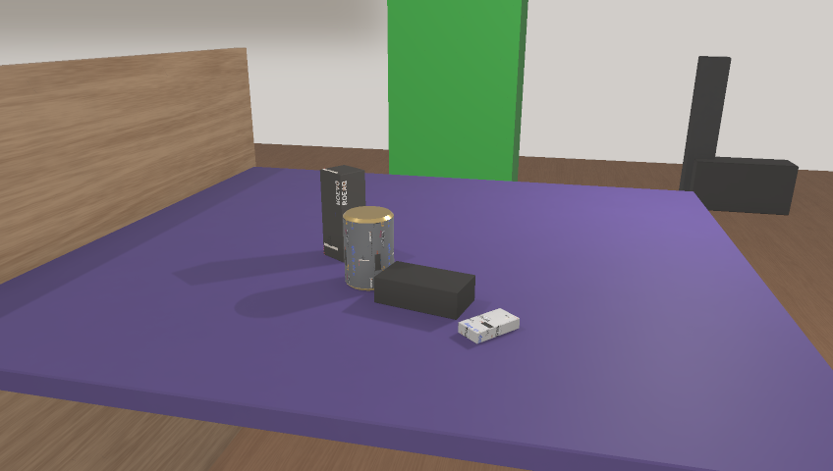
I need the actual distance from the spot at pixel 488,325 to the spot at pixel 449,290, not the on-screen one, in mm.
about 72 mm

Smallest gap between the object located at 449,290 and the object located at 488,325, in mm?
about 28 mm

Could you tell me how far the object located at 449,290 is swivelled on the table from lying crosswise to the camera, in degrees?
about 25 deg

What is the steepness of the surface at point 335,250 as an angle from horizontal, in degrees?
about 90 deg

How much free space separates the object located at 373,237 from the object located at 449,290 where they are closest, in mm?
about 5 mm

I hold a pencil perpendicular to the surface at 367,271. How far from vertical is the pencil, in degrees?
about 90 deg

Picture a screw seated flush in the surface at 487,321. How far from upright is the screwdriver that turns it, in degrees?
about 0 deg

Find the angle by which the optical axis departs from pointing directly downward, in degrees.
about 71 deg

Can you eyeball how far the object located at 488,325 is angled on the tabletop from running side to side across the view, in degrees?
about 36 deg

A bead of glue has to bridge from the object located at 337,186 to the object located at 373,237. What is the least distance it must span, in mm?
about 54 mm

